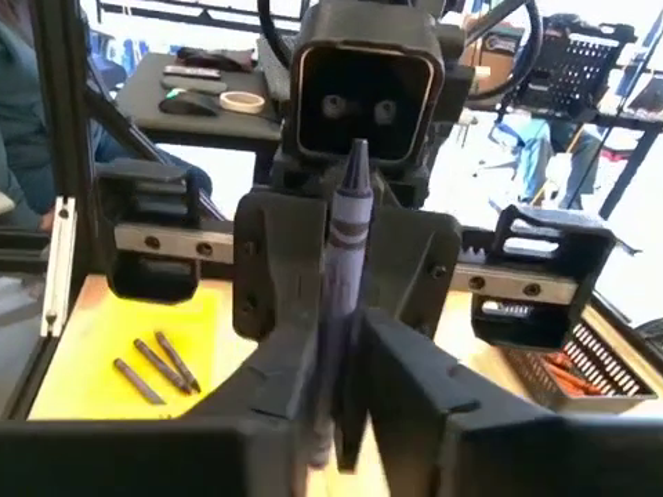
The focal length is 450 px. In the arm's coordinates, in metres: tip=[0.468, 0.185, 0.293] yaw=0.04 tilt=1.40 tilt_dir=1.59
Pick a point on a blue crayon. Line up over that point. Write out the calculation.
Blue crayon: at (354, 198)
Where the gripper would land: (343, 325)
Error right in the picture ≈ -0.003 m
Error up in the picture ≈ -0.001 m
Picture right, in the arm's axes = (cos(yaw), sin(yaw)) = (cos(0.04), sin(0.04)) = (0.999, 0.040)
Picture up, in the arm's axes = (-sin(yaw), cos(yaw)) = (-0.040, 0.999)
Move = error right × picture right + error up × picture up = -0.003 × (0.999, 0.040) + (-0.001) × (-0.040, 0.999) = (-0.003, -0.001) m
Target = tip + move = (0.468, 0.185) + (-0.003, -0.001) = (0.465, 0.184) m
Distance to move = √((-0.003)² + (-0.001)²) = 0.003 m
Lined up already (within 0.02 m)? 0.003 < 0.02, so yes
